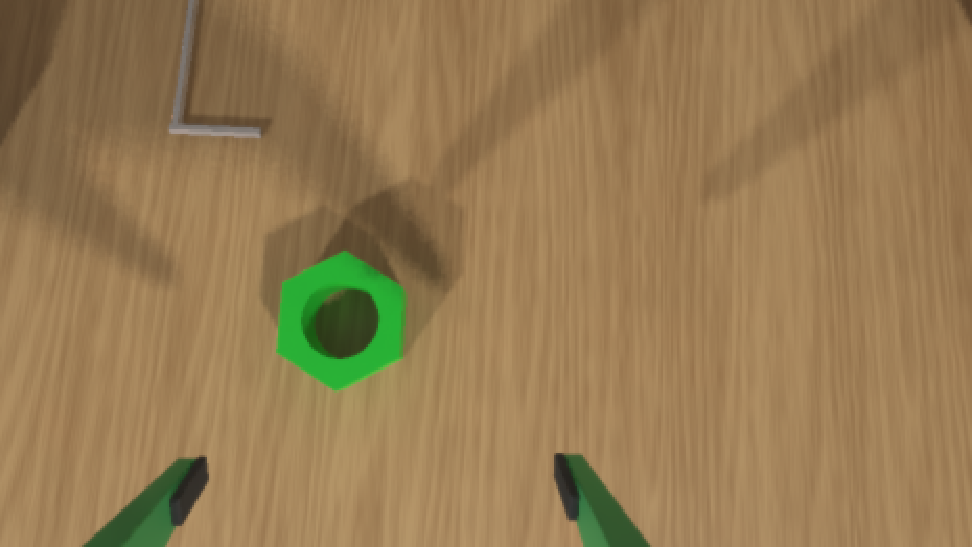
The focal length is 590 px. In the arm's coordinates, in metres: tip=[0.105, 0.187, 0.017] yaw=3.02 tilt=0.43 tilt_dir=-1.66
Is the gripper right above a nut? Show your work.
Nut: at (308, 303)
Where the gripper would land: (398, 437)
Error right in the picture: about -0.024 m
Error up in the picture: about 0.036 m
Picture right, in the arm's axes = (cos(yaw), sin(yaw)) = (cos(3.02), sin(3.02)) = (-0.993, 0.121)
Picture up, in the arm's axes = (-sin(yaw), cos(yaw)) = (-0.121, -0.993)
Move = error right * picture right + error up * picture up = -0.024 * (-0.993, 0.121) + 0.036 * (-0.121, -0.993) = (0.019, -0.039) m
Target = tip + move = (0.105, 0.187) + (0.019, -0.039) = (0.124, 0.148) m
Distance to move = sqrt(0.019^2 + (-0.039)^2) = 0.043 m
Lined up (within 0.02 m)? 0.043 >= 0.02, so no
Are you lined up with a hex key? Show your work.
Hex key: at (187, 53)
Where the gripper would land: (398, 437)
Error right in the picture: about -0.067 m
Error up in the picture: about 0.116 m
Picture right, in the arm's axes = (cos(yaw), sin(yaw)) = (cos(3.02), sin(3.02)) = (-0.993, 0.121)
Picture up, in the arm's axes = (-sin(yaw), cos(yaw)) = (-0.121, -0.993)
Move = error right * picture right + error up * picture up = -0.067 * (-0.993, 0.121) + 0.116 * (-0.121, -0.993) = (0.052, -0.123) m
Target = tip + move = (0.105, 0.187) + (0.052, -0.123) = (0.157, 0.064) m
Distance to move = sqrt(0.052^2 + (-0.123)^2) = 0.134 m
Lined up (within 0.02 m)? 0.134 >= 0.02, so no
